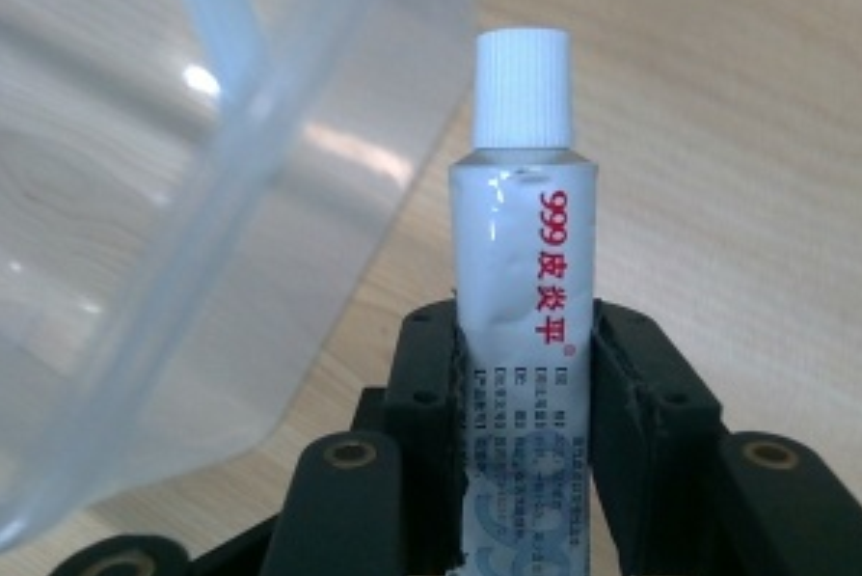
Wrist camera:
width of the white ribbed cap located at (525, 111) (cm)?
1.4cm
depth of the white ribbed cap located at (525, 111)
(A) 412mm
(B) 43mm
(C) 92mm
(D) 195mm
(C)
